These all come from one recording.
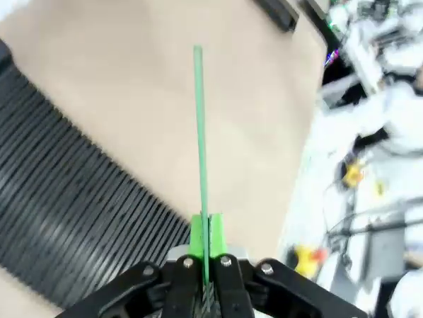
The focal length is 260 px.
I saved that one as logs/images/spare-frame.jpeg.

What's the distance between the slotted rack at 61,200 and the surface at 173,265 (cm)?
18.9cm

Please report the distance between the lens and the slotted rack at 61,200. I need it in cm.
23.4cm

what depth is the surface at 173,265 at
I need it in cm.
10.6cm

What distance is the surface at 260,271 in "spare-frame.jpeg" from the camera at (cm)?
9.9cm

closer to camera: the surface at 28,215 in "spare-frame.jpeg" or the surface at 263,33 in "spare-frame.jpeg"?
the surface at 28,215 in "spare-frame.jpeg"

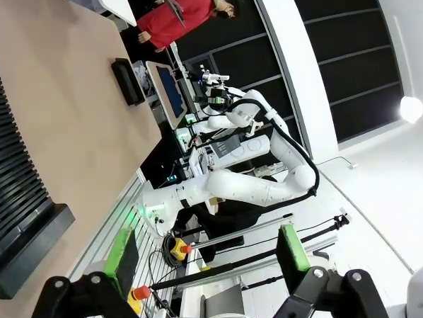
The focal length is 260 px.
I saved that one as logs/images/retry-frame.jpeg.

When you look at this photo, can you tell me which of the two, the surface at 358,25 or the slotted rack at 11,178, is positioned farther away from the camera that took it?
the surface at 358,25

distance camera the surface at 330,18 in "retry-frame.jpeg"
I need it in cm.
412.5cm

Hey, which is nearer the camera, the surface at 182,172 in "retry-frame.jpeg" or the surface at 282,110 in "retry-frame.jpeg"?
the surface at 182,172 in "retry-frame.jpeg"

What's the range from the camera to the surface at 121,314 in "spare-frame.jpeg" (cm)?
8.4cm

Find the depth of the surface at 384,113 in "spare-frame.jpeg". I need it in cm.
73.4cm

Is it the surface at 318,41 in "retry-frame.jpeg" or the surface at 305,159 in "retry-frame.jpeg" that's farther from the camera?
the surface at 318,41 in "retry-frame.jpeg"

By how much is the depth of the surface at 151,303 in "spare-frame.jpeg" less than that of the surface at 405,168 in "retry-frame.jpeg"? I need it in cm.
337.1cm

